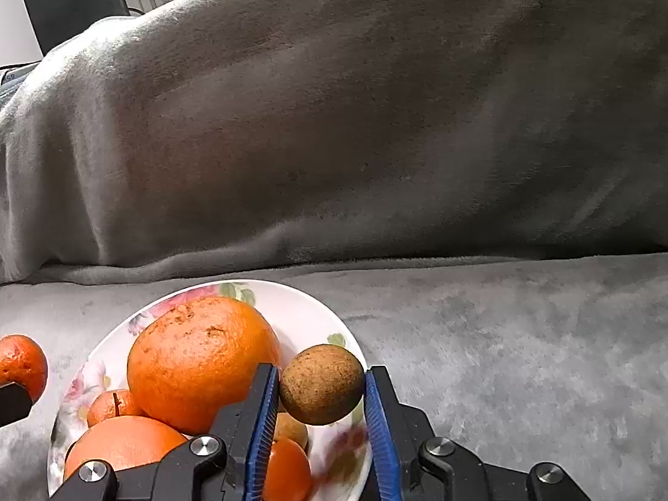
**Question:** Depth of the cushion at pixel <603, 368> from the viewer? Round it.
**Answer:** 14 centimetres

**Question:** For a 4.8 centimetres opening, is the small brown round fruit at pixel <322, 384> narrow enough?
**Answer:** yes

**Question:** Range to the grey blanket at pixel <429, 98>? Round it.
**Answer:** 17 centimetres

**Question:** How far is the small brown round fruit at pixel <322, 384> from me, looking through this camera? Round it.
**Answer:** 11 centimetres

